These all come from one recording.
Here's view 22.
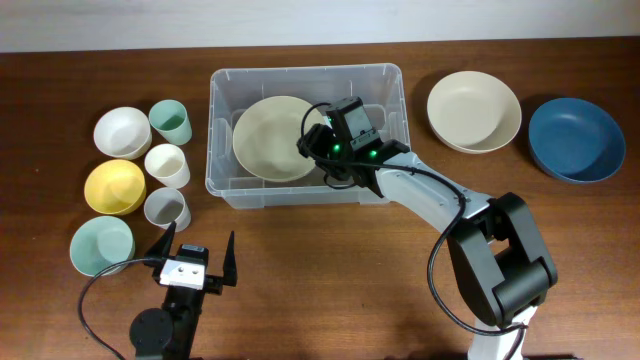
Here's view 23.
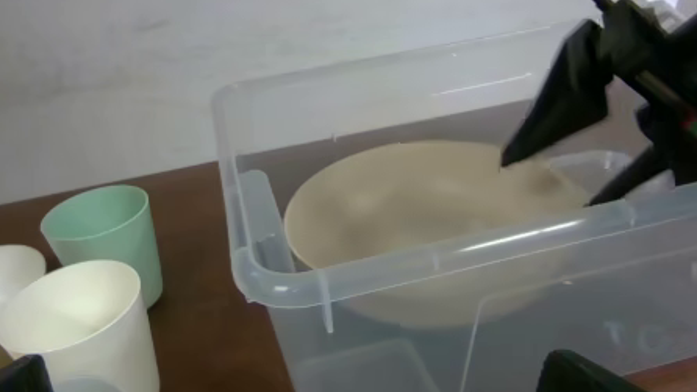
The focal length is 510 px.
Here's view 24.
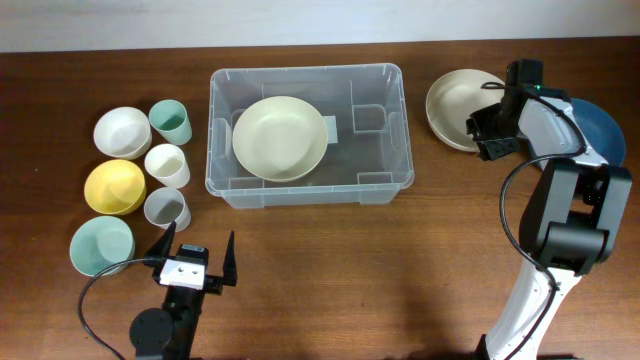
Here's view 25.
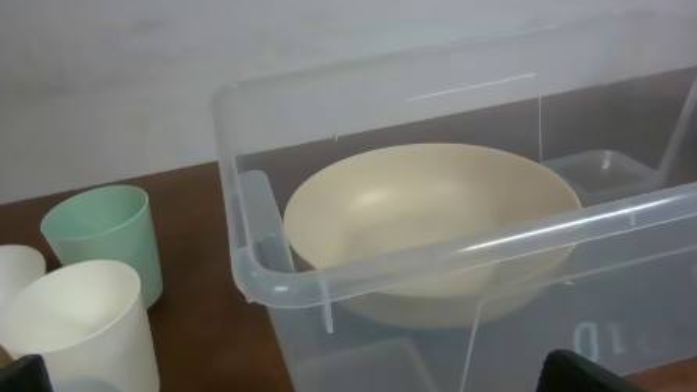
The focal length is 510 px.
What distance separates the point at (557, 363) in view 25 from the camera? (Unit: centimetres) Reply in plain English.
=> The depth is 9.3 cm.
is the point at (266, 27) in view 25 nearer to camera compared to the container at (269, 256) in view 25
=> no
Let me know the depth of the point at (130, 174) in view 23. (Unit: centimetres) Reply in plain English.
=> Its depth is about 60.8 cm.
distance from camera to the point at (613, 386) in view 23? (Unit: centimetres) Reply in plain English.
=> Around 8.0 cm.
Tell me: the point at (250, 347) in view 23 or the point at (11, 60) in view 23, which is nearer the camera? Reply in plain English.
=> It's the point at (250, 347) in view 23.
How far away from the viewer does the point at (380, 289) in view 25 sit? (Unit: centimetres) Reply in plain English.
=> I'd say 19.2 cm.
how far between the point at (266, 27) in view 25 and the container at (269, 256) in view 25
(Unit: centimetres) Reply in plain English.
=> It comes to 43.0 cm.
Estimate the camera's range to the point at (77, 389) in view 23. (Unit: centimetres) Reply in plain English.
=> Approximately 21.8 cm.
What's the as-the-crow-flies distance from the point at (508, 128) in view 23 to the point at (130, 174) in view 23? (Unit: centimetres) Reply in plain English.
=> Approximately 43.7 cm.
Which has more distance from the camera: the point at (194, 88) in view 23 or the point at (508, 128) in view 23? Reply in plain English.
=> The point at (194, 88) in view 23 is further away.
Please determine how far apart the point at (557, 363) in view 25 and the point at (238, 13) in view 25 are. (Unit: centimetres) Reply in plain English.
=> ~54.4 cm
